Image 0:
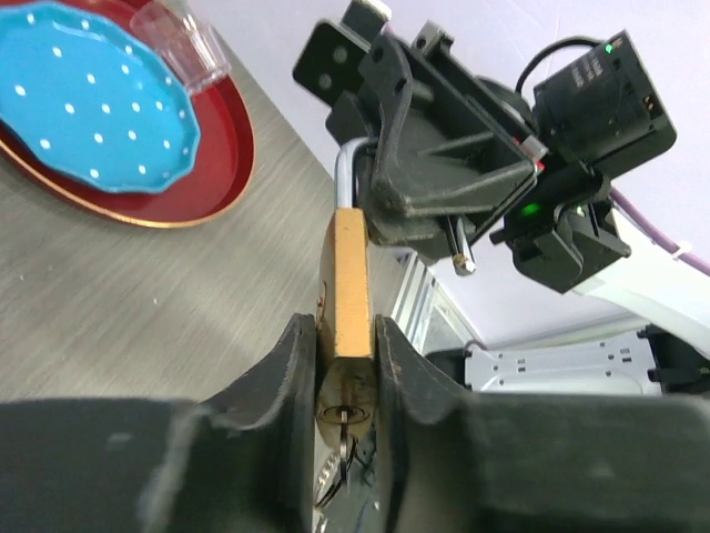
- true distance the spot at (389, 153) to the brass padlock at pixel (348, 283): 5.1 centimetres
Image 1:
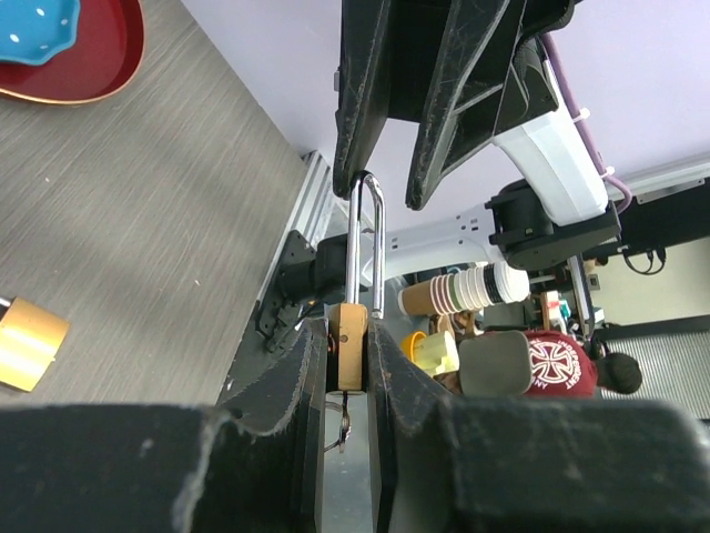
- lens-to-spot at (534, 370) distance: 224.3 centimetres
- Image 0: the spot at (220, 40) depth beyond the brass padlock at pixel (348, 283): 50.1 centimetres
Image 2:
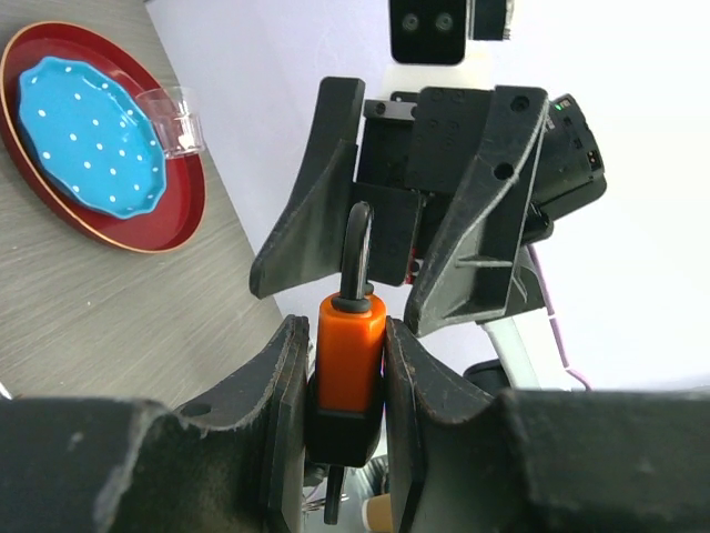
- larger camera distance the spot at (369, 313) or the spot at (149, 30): The spot at (149, 30)
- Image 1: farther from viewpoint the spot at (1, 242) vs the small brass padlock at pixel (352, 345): The spot at (1, 242)
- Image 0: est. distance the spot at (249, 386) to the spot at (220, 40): 66.8 centimetres
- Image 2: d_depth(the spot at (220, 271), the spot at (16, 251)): 30.2 centimetres
